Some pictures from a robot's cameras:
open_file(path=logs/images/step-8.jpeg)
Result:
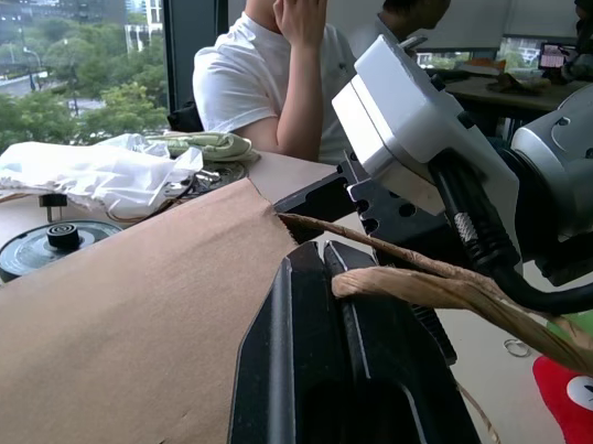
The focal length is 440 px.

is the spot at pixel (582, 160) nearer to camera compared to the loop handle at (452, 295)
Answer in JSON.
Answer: {"value": false}
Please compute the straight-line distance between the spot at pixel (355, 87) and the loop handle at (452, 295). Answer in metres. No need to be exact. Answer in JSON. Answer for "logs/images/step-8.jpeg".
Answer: {"value_m": 0.08}
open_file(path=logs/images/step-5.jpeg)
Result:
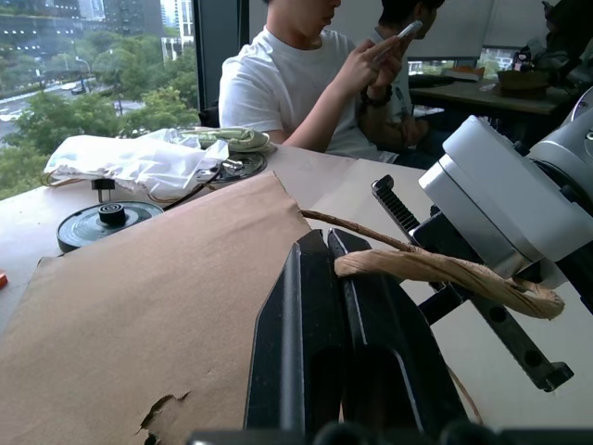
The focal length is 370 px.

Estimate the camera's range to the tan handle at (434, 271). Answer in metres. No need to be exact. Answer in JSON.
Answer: {"value_m": 0.07}
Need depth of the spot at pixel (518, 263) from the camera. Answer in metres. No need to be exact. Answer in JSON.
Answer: {"value_m": 0.11}
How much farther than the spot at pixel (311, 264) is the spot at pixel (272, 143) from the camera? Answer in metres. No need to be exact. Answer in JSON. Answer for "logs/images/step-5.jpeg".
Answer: {"value_m": 0.73}
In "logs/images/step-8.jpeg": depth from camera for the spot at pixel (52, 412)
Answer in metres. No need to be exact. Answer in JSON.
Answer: {"value_m": 0.10}
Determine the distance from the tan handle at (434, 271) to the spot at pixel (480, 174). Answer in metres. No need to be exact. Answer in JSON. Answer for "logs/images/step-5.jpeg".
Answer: {"value_m": 0.06}
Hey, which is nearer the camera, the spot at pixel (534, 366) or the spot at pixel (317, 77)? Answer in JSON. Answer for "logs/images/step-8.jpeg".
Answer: {"value": "spot at pixel (534, 366)"}
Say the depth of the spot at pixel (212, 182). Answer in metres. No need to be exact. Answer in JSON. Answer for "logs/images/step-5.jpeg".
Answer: {"value_m": 0.58}
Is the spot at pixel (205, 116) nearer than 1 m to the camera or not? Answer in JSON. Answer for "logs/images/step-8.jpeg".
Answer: {"value": true}
